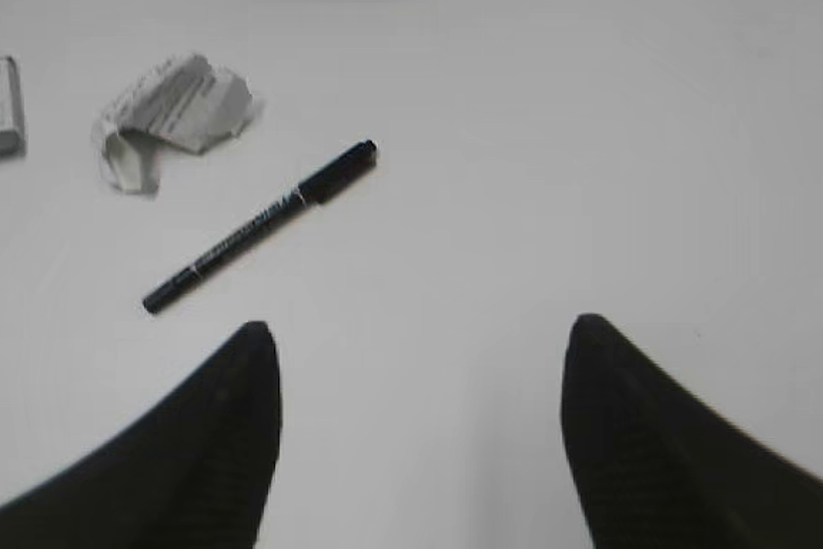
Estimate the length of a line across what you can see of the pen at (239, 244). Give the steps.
Physical size ≈ 13.8 cm
Edge pixels: (146, 310), (377, 147)
Size in pixels = √((377 - 146)² + (310 - 147)²) = 283 px
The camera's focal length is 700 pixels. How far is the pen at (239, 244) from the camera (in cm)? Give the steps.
Distance = focal length × physical size / size in pixels = 700 × 13.8 / 283 = 34.1 cm
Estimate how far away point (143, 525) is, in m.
0.065
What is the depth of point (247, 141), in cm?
37.6
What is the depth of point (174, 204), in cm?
35.7
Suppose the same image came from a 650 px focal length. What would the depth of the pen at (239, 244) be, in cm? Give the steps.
Distance = focal length × physical size / size in pixels = 650 × 13.8 / 283 = 31.7 cm
